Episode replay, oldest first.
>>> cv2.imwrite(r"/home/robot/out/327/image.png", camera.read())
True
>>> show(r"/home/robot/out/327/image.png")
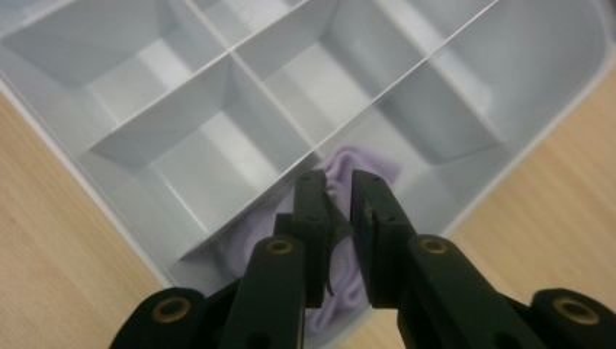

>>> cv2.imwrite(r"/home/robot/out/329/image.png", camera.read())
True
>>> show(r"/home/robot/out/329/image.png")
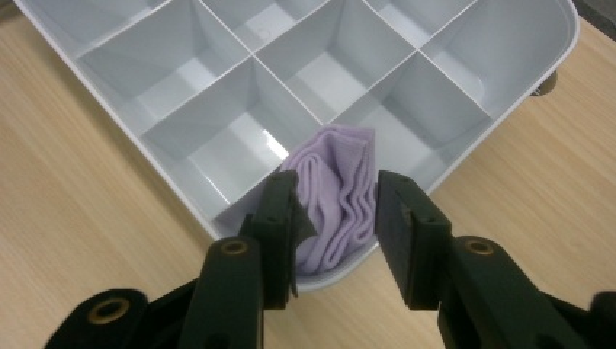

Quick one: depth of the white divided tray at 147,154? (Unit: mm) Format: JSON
{"estimate_mm": 142}
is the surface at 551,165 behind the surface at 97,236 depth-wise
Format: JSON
{"estimate": true}
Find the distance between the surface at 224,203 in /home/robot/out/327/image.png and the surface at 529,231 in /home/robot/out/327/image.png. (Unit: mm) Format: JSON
{"estimate_mm": 207}
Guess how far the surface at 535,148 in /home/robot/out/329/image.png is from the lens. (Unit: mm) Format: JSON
{"estimate_mm": 241}
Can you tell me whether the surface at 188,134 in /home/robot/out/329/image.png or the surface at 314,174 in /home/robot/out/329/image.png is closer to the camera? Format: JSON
{"estimate": "surface at 314,174 in /home/robot/out/329/image.png"}
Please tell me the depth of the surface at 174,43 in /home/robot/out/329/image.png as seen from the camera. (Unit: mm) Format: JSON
{"estimate_mm": 217}
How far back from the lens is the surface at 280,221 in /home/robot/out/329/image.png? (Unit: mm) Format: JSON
{"estimate_mm": 74}
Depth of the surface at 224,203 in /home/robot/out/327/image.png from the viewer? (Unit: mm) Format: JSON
{"estimate_mm": 189}
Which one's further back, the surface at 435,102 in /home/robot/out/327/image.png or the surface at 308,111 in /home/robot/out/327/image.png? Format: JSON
{"estimate": "surface at 308,111 in /home/robot/out/327/image.png"}
